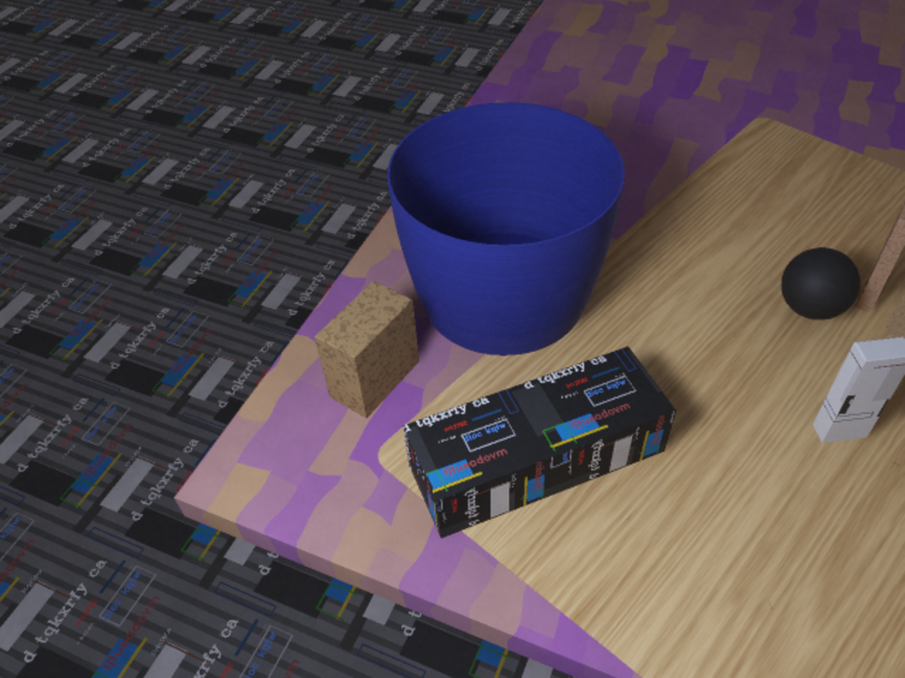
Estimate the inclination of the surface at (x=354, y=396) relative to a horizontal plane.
90 degrees
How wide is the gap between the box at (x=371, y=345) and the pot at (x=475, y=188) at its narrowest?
1.9 centimetres
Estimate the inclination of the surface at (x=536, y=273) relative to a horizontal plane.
87 degrees
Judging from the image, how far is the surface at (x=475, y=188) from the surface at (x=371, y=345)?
20.0 centimetres
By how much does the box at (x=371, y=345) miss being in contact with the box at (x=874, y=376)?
29.2 centimetres
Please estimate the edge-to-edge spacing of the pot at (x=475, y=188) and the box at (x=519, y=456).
4.9 centimetres
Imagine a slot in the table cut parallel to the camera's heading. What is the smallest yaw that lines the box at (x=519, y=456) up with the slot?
70 degrees
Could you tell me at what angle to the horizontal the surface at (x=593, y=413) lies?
0 degrees
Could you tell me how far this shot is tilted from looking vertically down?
42 degrees
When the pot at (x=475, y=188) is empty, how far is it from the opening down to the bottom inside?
12.2 centimetres
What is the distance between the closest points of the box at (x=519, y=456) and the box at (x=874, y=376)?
11.0 centimetres
